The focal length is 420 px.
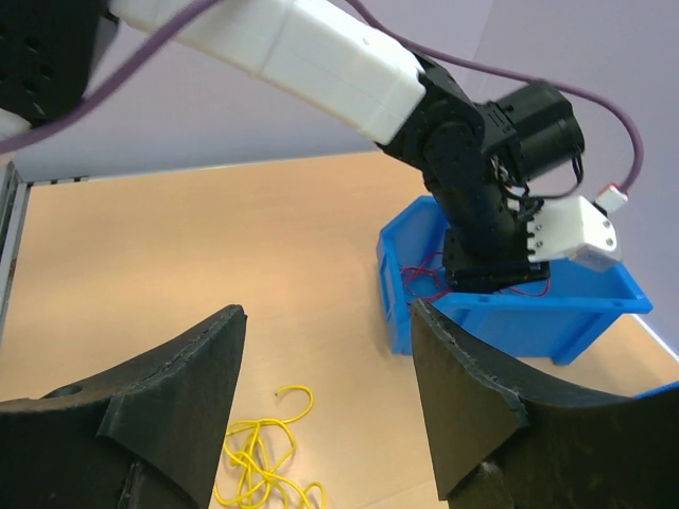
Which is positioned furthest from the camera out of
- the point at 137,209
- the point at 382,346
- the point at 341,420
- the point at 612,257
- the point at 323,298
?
the point at 137,209

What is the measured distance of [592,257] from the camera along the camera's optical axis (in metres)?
0.35

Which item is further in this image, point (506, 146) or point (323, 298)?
point (323, 298)

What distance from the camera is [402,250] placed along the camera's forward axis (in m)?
0.51

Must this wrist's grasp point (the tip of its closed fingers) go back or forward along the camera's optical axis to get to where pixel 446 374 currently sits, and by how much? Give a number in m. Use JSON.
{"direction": "back", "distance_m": 0.049}

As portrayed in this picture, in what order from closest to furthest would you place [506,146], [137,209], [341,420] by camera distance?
1. [506,146]
2. [341,420]
3. [137,209]

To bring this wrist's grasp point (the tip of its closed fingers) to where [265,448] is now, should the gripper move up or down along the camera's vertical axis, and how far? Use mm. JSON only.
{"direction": "down", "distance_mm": 148}

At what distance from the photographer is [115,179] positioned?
59.2 centimetres

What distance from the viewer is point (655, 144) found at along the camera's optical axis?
1.585 feet

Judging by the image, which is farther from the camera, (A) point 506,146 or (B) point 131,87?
(B) point 131,87

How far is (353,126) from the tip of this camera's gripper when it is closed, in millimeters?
167

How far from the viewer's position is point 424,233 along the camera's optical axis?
49.5 centimetres

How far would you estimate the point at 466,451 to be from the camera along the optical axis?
0.276 ft

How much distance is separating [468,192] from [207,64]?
44.1cm

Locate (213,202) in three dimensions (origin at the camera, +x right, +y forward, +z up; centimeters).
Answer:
(-17.8, 58.3, 7.7)

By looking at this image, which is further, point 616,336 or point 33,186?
point 33,186

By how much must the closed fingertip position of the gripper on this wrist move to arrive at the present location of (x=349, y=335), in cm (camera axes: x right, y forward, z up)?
(1.4, 30.9, -6.6)

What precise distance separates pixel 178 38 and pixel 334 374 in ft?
1.05

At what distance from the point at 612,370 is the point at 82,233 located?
0.65 metres

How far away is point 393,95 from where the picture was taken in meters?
0.26

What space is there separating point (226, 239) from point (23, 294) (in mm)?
223

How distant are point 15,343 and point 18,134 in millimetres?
264

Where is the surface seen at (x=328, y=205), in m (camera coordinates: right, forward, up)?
(-0.019, 0.610, 0.076)

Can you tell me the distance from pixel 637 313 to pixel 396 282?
0.747ft

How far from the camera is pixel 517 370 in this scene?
0.278ft

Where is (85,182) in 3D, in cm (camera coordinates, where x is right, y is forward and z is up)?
(-35.8, 58.0, 10.4)

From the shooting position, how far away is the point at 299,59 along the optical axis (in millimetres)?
242
